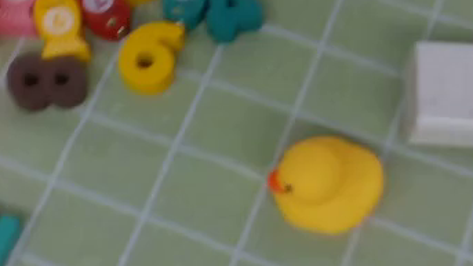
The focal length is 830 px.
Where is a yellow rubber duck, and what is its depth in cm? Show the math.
Location: (328, 183)
Edges: (304, 229), (349, 139)
Size in the image = √((349 - 304)² + (229 - 139)²) = 101 px
Real size ≈ 5.0 cm
Depth = focal length × real size / size in the image = 830 × 5.0 / 101 = 41.1 cm
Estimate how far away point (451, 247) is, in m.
0.412
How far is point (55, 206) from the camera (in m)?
0.414
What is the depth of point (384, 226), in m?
0.415
